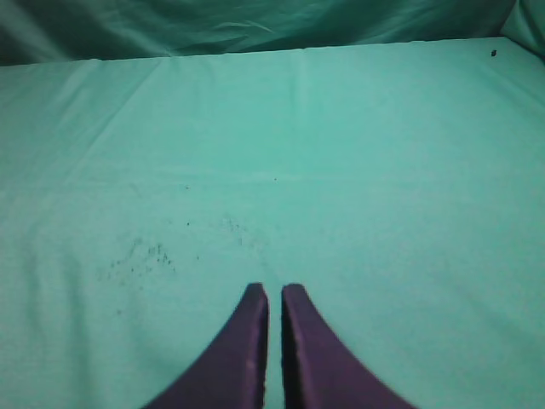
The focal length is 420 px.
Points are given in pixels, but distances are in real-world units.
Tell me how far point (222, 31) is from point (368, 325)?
1.887 feet

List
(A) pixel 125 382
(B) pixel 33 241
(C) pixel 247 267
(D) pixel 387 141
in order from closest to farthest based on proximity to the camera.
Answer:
(A) pixel 125 382 < (C) pixel 247 267 < (B) pixel 33 241 < (D) pixel 387 141

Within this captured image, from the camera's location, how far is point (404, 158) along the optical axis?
0.388 metres

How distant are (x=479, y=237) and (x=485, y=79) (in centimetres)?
27.6

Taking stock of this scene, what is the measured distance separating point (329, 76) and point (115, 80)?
1.043 ft

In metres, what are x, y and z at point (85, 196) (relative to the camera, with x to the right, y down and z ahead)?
(-0.178, 0.007, 0.396)

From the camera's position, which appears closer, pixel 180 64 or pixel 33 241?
pixel 33 241

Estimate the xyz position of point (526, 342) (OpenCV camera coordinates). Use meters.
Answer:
(0.140, 0.085, 0.234)

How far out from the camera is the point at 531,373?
0.221 meters

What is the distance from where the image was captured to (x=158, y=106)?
0.535 m

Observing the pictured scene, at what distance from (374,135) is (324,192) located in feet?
0.345

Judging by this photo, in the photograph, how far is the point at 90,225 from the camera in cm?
36.1

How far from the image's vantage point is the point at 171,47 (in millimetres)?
723

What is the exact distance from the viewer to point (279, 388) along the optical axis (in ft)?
0.743

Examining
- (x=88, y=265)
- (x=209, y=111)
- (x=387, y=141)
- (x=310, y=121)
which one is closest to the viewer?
(x=88, y=265)

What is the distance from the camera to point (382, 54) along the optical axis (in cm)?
58.8

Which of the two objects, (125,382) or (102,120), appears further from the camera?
(102,120)

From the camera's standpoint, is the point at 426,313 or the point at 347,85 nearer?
the point at 426,313

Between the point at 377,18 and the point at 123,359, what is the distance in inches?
22.67

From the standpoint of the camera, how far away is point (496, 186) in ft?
1.124

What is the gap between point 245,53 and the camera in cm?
65.1

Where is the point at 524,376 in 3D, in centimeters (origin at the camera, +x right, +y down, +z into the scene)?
(13.1, 9.8, 22.0)

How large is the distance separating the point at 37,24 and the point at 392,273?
740mm
